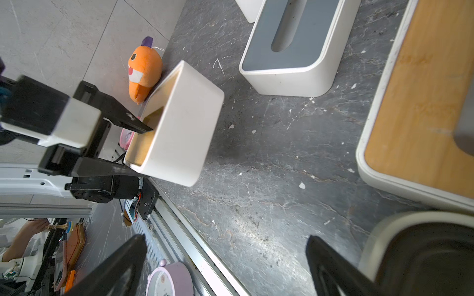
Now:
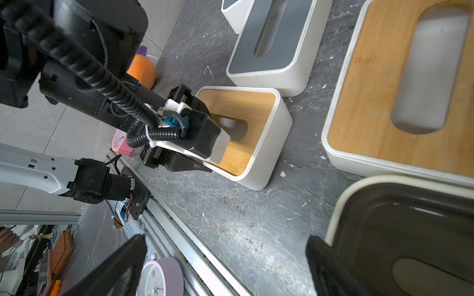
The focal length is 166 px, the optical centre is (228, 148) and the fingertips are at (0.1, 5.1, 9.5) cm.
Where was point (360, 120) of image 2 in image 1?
[409, 137]
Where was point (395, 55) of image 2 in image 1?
[460, 53]
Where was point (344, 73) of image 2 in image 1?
[387, 75]
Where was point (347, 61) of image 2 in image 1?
[392, 60]
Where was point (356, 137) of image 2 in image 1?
[403, 158]
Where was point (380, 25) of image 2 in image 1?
[438, 14]
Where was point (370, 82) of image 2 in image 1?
[424, 88]
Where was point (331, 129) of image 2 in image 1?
[370, 145]
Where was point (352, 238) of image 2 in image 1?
[398, 285]
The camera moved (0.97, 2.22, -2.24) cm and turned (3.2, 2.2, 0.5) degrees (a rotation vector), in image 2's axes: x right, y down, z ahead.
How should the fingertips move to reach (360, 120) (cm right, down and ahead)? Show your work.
Same point in image 1: (409, 137)
Lens distortion: small
Corrected for the turn = (409, 137) rotated by (-3.2, -2.2, -0.5) degrees = (395, 145)
Disparity in x = 395 - 360 = 35 px
Pixels from centre = 395 - 228 = 167 px
Depth = (focal length · move right - pixels from centre · move ahead) / disparity = (166 · 0.97 - 167 · (-2.24)) / 35 = (161.02 - (-374.08)) / 35 = 535.1 / 35 = 15.3 cm
Right of the camera ≈ 12.2 cm
Down from the camera ≈ -2.4 cm
Offset = (right, down, depth) - fingertips = (12.2, -2.4, 15.3) - (0.1, 5.1, 9.5) = (12.1, -7.5, 5.8) cm
Between the fingers? no
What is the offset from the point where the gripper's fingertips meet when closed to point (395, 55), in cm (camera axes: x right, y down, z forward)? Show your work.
Same point in image 1: (460, 53)
Lens distortion: small
Corrected for the turn = (460, 53) rotated by (-3.2, -2.2, -0.5) degrees = (435, 67)
Disparity in x = 435 - 395 = 40 px
Pixels from centre = 435 - 228 = 207 px
Depth = (focal length · move right - pixels from centre · move ahead) / disparity = (166 · 0.97 - 207 · (-2.24)) / 40 = (161.02 - (-463.68)) / 40 = 624.7 / 40 = 15.6 cm
Right of the camera ≈ 15.7 cm
Down from the camera ≈ -8.2 cm
Offset = (right, down, depth) - fingertips = (15.7, -8.2, 15.6) - (0.1, 5.1, 9.5) = (15.6, -13.3, 6.1) cm
Between the fingers? no
